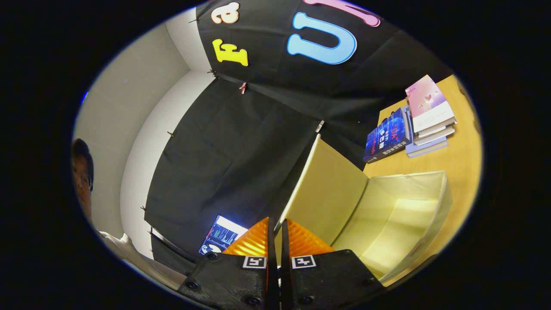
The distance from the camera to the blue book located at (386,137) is 16.6 inches.
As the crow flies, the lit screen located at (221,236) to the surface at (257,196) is 16.6 inches.
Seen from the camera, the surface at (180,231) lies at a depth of 34.7 inches.
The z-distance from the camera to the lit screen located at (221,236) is 30.6 inches.
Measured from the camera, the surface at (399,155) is 14.4 inches away.
